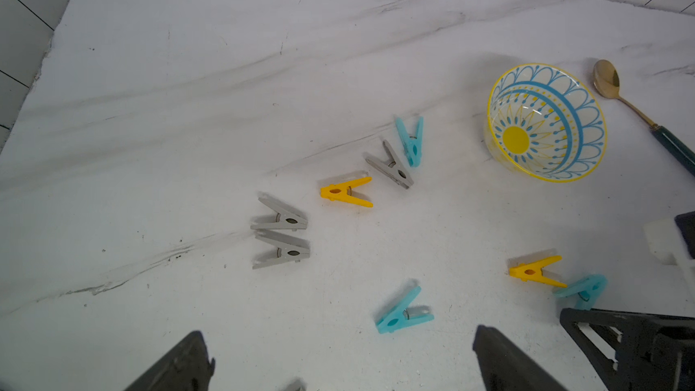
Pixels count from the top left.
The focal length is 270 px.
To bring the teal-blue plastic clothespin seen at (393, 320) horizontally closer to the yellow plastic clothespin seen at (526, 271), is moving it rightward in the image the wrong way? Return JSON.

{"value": "no"}

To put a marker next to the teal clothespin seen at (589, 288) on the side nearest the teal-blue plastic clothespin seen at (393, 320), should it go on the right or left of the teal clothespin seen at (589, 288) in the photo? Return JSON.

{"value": "left"}

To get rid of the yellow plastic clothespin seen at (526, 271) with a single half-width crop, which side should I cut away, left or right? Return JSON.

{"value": "right"}

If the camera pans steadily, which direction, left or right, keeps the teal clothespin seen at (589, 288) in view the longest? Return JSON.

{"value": "right"}

